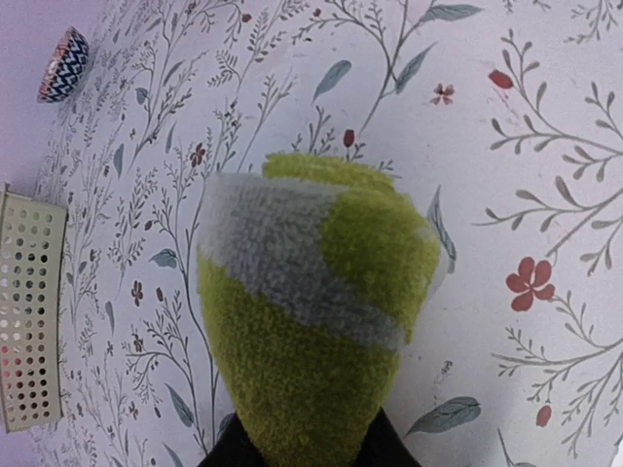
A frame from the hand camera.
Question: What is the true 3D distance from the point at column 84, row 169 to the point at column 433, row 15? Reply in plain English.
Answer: The real-world distance between the point at column 84, row 169 and the point at column 433, row 15 is approximately 13.7 inches.

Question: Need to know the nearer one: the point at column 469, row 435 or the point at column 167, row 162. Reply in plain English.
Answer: Between the point at column 469, row 435 and the point at column 167, row 162, the lens is nearest to the point at column 469, row 435.

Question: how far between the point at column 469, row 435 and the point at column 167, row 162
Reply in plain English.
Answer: The distance of the point at column 469, row 435 from the point at column 167, row 162 is about 8.9 inches.

